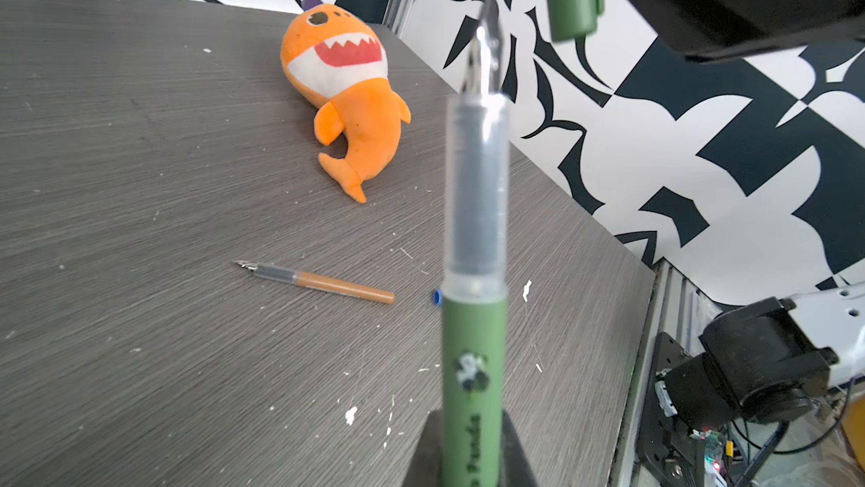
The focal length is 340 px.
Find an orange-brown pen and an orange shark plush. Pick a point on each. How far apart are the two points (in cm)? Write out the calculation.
Orange-brown pen: at (269, 271), depth ≈ 26.5 cm
Orange shark plush: at (334, 59), depth ≈ 37.5 cm
Gap in the image plane ≈ 20.5 cm
Depth gap = 37.5 - 26.5 = 11.0 cm
Total distance = √(gap in the image plane² + depth gap²) = √(20.5² + 11.0²) = 23.3 cm
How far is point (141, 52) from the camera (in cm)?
35.2
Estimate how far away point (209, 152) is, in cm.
31.5
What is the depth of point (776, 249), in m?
0.55
